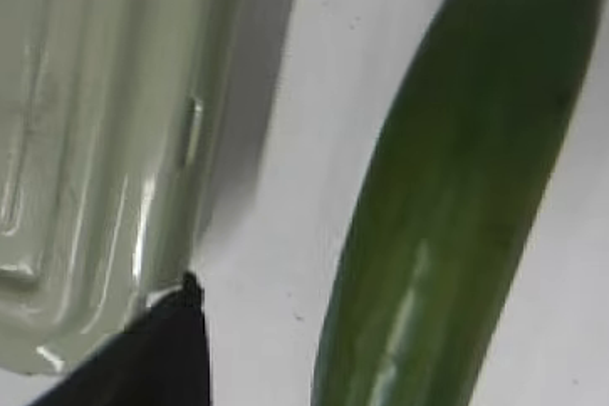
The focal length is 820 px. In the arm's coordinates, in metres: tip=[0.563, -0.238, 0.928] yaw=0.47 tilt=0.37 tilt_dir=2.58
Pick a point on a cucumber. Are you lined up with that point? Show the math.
Cucumber: at (462, 217)
Spot straight below the gripper: (482, 222)
Error right in the picture ≈ -0.006 m
Error up in the picture ≈ 0.002 m
Picture right, in the arm's axes = (cos(yaw), sin(yaw)) = (cos(0.47), sin(0.47)) = (0.892, 0.453)
Picture up, in the arm's axes = (-sin(yaw), cos(yaw)) = (-0.453, 0.892)
Move = error right × picture right + error up × picture up = -0.006 × (0.892, 0.453) + 0.002 × (-0.453, 0.892) = (-0.006, -0.001) m
Goal = tip + move = (0.563, -0.238) + (-0.006, -0.001) = (0.557, -0.239) m
Length of the move = √((-0.006)² + (-0.001)²) = 0.006 m
Lined up (within 0.02 m)? 0.006 < 0.02, so yes
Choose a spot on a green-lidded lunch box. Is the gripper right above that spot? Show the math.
Green-lidded lunch box: at (44, 83)
Spot straight below the gripper: (482, 222)
Error right in the picture ≈ -0.115 m
Error up in the picture ≈ 0.037 m
Picture right, in the arm's axes = (cos(yaw), sin(yaw)) = (cos(0.47), sin(0.47)) = (0.892, 0.453)
Picture up, in the arm's axes = (-sin(yaw), cos(yaw)) = (-0.453, 0.892)
Move = error right × picture right + error up × picture up = -0.115 × (0.892, 0.453) + 0.037 × (-0.453, 0.892) = (-0.119, -0.019) m
Goal = tip + move = (0.563, -0.238) + (-0.119, -0.019) = (0.444, -0.257) m
Length of the move = √((-0.119)² + (-0.019)²) = 0.121 m
Lined up (within 0.02 m)? 0.121 ≥ 0.02, so no
